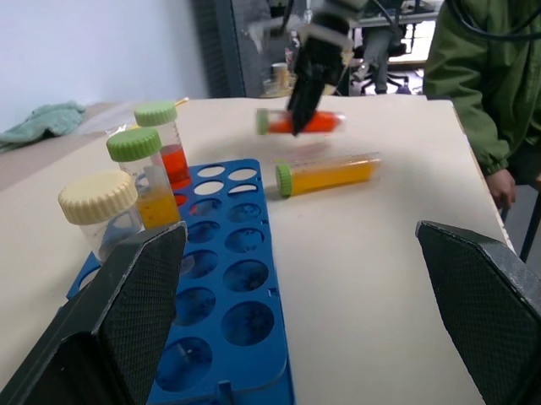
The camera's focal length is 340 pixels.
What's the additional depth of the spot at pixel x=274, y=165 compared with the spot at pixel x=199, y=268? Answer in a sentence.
Along the optical axis, the spot at pixel x=274, y=165 is offset behind the spot at pixel x=199, y=268 by 19.7 cm.
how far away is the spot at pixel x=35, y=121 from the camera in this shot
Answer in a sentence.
Along the camera's viewing axis, the spot at pixel x=35, y=121 is 64.2 cm out.
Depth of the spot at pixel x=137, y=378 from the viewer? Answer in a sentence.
The spot at pixel x=137, y=378 has a depth from the camera of 6.7 cm.
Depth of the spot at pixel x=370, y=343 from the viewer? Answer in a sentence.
The image puts the spot at pixel x=370, y=343 at a depth of 20.0 cm.
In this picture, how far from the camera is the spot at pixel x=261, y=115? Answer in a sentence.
The depth at the spot at pixel x=261, y=115 is 43.6 cm.
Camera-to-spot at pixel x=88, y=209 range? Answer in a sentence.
Relative to the camera, the spot at pixel x=88, y=209 sits at a depth of 15.3 cm.
